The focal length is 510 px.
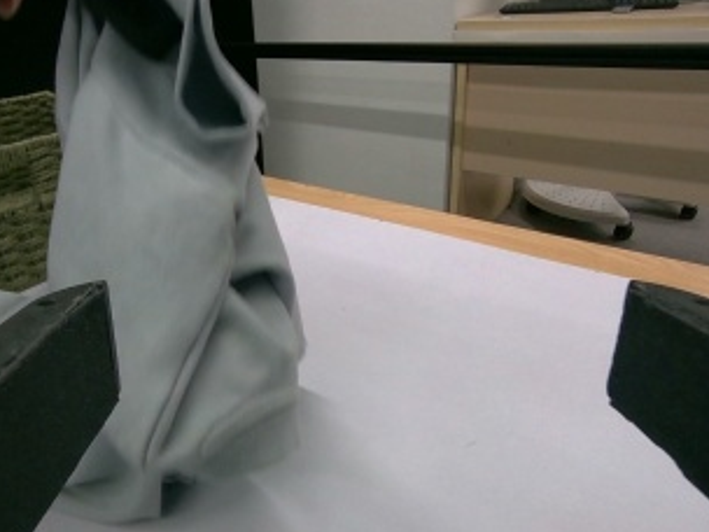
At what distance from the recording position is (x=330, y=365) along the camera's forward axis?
12.47 inches

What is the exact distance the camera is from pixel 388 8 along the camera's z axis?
4.529 feet

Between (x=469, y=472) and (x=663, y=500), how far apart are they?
82 mm

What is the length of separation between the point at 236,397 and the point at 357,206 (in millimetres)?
425

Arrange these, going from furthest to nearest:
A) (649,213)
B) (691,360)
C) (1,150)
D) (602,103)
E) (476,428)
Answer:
(649,213)
(602,103)
(1,150)
(476,428)
(691,360)

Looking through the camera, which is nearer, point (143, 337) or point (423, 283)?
point (143, 337)

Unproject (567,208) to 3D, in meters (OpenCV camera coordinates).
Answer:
(0.717, -0.193, 1.765)

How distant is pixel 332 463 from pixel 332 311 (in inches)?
5.36

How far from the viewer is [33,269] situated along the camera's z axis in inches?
16.12

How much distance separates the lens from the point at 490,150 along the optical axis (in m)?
1.468

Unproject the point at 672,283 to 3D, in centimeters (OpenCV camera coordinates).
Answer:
(25.8, 1.4, 43.1)

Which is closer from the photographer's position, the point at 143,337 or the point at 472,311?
the point at 143,337

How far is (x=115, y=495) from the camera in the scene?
0.687 feet

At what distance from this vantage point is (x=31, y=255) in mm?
404

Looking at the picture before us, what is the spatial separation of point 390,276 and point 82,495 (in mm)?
266

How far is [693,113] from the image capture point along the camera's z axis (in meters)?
1.186

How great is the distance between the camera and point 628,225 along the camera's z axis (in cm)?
173.6

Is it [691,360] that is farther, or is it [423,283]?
[423,283]

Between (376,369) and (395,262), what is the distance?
0.142 metres

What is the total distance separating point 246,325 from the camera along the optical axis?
20.4 cm

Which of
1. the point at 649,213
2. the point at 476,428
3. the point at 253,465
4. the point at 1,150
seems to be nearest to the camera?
the point at 253,465

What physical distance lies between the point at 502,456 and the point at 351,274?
201 millimetres

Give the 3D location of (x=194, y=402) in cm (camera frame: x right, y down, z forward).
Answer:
(-6.2, 5.3, 19.2)
